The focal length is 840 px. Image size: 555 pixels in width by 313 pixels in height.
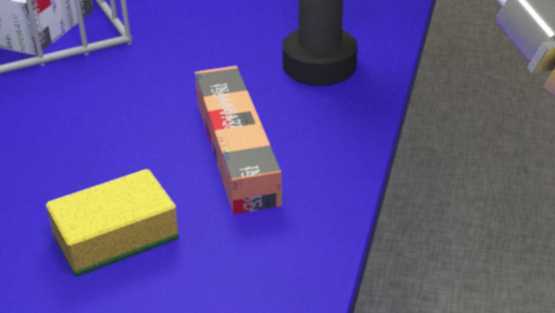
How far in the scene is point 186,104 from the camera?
91.3cm

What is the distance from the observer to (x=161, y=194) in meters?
0.728

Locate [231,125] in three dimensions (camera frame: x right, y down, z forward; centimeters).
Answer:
(-4.5, -3.0, 80.7)

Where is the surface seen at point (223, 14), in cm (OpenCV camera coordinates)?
(-6.9, -18.1, 108.1)

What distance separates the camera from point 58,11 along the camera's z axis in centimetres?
102.5

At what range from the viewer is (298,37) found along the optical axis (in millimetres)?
940

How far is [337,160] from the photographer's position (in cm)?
82.8

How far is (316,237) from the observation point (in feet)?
2.425

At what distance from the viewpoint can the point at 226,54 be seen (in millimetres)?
999

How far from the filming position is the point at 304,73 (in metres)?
0.930

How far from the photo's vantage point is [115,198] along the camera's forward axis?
0.725 metres

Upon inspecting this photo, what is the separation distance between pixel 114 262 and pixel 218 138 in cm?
15.6

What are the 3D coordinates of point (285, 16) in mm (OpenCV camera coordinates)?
(10, -178, 1074)
